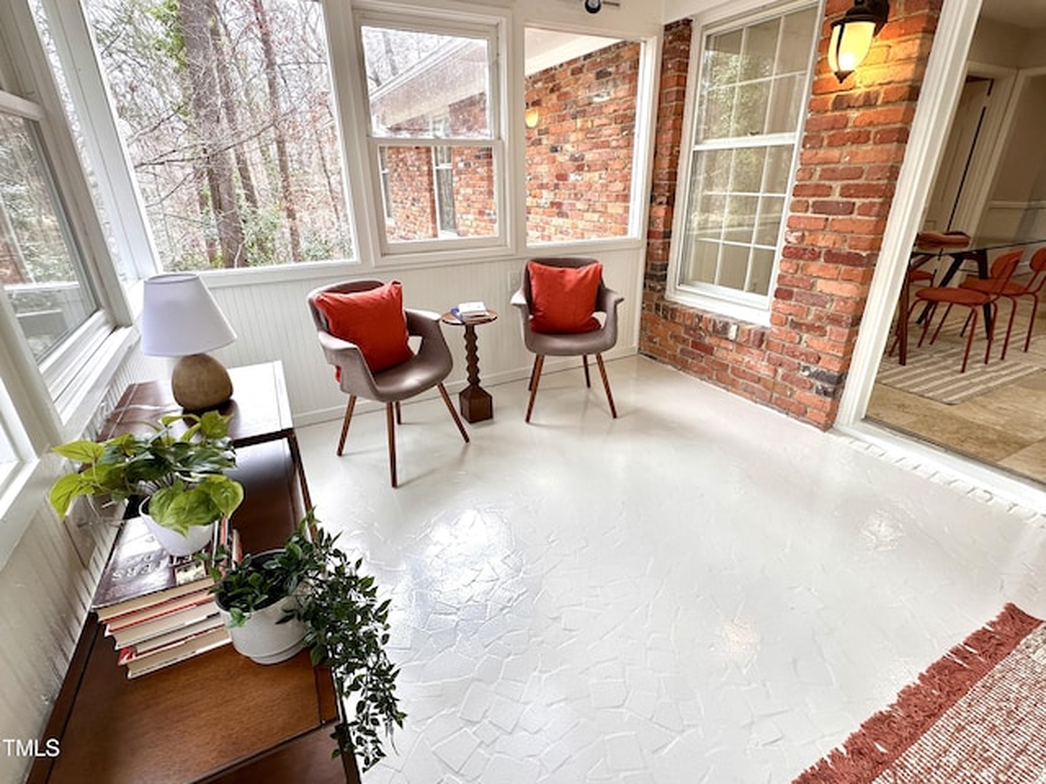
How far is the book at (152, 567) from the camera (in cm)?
87.7
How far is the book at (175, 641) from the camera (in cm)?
87.7
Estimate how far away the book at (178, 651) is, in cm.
89.3
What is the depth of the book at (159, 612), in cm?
85.4
